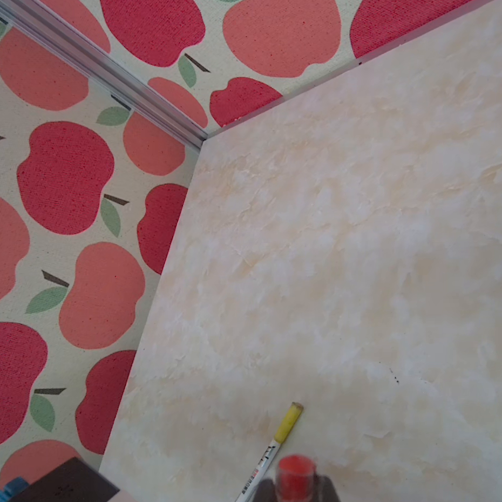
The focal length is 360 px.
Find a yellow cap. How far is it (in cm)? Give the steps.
Location: (293, 414)
Opposite edges: (277, 441), (299, 403)
Apparent span = sqrt((299 - 277)^2 + (441 - 403)^2) = 44 px
Actual span: about 4.3 cm
Depth = focal length * actual span / apparent span = 360 * 4.3 / 44 = 35.2 cm
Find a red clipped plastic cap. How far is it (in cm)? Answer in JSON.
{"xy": [296, 468], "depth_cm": 9.1}
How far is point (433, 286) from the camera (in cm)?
31.0
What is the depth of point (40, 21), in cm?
58.0
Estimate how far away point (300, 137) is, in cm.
51.1
